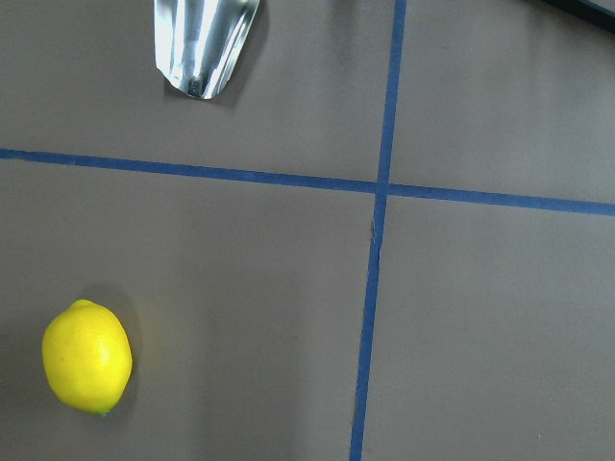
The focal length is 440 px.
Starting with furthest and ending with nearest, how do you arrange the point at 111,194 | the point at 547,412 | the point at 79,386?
the point at 111,194 > the point at 547,412 > the point at 79,386

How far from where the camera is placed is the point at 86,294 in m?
0.409

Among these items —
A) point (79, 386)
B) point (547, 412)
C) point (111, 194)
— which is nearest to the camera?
point (79, 386)

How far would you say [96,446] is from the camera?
39.9 cm

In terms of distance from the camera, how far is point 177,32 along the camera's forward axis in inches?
15.55

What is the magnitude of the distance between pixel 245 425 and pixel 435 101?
1.090 feet

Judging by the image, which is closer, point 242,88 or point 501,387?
point 501,387

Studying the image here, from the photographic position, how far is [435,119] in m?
0.394

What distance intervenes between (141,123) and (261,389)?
26.7 centimetres

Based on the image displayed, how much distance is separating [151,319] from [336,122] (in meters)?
0.245

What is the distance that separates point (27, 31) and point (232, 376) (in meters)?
0.385

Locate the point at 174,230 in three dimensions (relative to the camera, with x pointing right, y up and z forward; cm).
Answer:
(-12.3, -0.2, 40.6)

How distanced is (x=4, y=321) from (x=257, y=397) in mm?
248

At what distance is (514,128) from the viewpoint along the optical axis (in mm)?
388

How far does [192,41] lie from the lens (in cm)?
39.6

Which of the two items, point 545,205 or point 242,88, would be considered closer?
point 545,205

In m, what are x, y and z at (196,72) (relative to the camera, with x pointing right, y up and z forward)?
(-0.101, 0.141, 0.400)

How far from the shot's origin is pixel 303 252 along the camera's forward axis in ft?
1.298

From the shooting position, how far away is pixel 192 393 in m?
0.395

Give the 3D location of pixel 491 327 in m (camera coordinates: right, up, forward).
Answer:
(0.156, -0.084, 0.379)

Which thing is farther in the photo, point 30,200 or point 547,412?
point 30,200

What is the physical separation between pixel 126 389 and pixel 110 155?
216 mm

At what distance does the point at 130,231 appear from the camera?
0.409 metres
